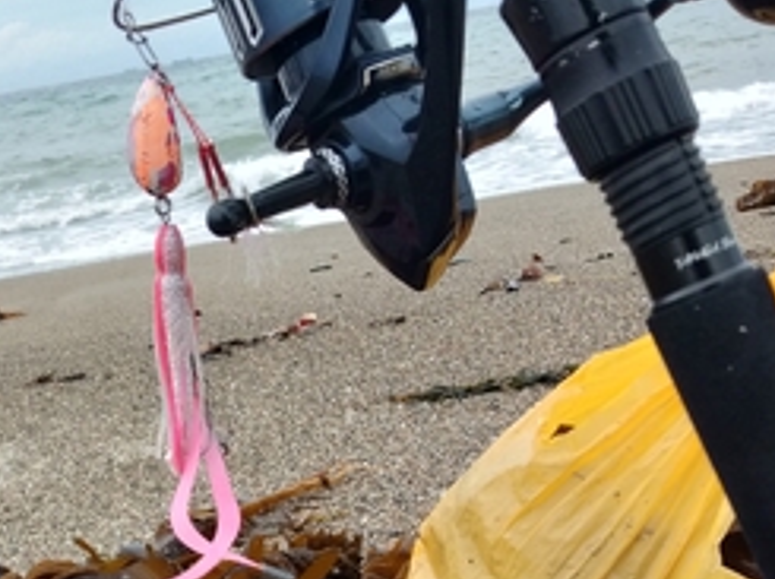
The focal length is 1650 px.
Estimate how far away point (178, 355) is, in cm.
44.3
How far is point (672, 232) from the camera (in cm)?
38.4
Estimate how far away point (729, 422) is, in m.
0.383
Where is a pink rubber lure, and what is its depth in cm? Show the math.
Pixel: (188, 422)
Endpoints: (166, 223), (204, 574)
Apparent size = √((204 - 166)² + (574 - 223)²) = 353 px
Real size ≈ 9.5 cm
Distance = focal length × real size / apparent size = 1650 × 9.5 / 353 = 44.4 cm
